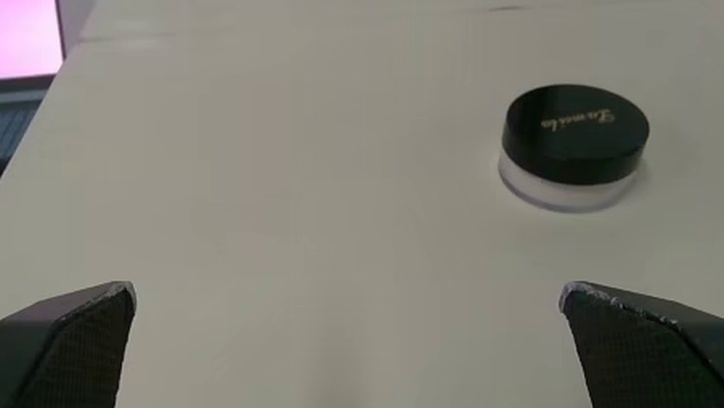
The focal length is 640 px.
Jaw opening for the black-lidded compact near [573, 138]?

50 millimeters

